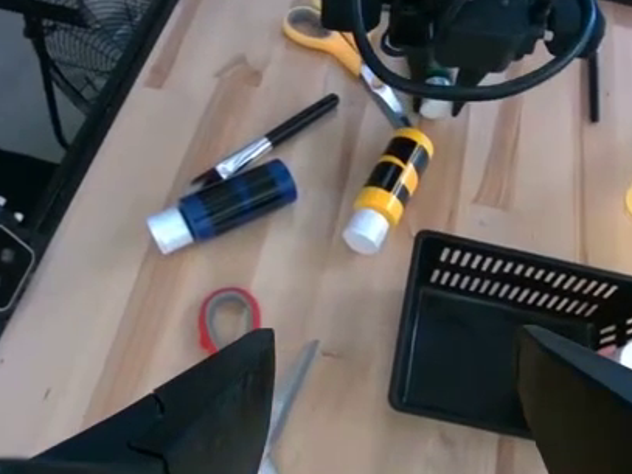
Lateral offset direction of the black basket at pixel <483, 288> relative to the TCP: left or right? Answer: right
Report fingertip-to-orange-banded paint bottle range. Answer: about 9.8in
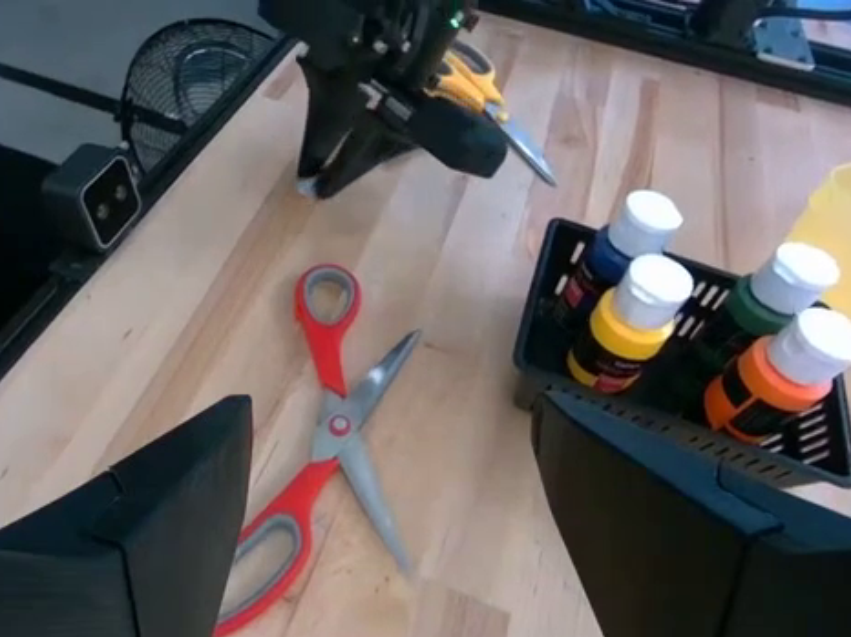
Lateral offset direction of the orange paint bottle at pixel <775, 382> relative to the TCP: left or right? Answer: right
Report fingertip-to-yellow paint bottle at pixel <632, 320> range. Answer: about 7.2in
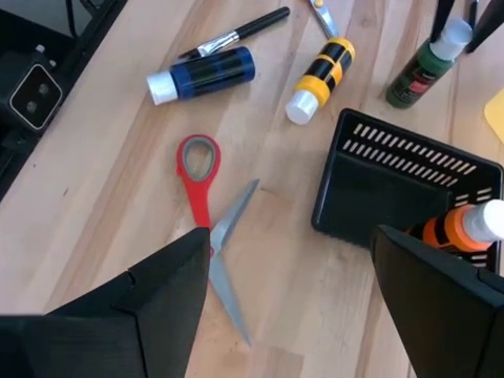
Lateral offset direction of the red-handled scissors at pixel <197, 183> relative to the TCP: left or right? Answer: left
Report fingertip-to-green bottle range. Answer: about 10.5in
